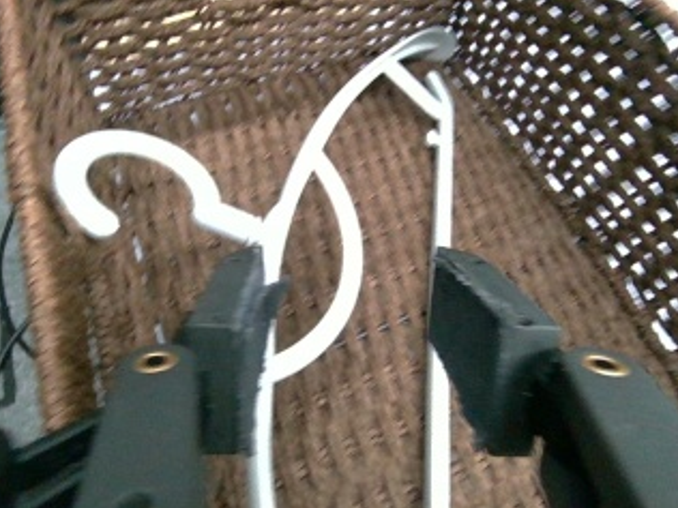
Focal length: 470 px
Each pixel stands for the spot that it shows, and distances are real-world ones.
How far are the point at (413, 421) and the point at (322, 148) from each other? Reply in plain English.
roughly 0.172 m
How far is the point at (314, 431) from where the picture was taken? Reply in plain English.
Looks like 0.226 m.
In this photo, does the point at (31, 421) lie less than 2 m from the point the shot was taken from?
Yes
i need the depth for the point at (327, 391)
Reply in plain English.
Roughly 0.235 m.
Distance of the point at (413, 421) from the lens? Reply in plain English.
Close to 0.234 m.
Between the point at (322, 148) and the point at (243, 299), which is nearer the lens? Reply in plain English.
That would be the point at (243, 299).
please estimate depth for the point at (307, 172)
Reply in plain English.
The camera is 0.283 m from the point at (307, 172).
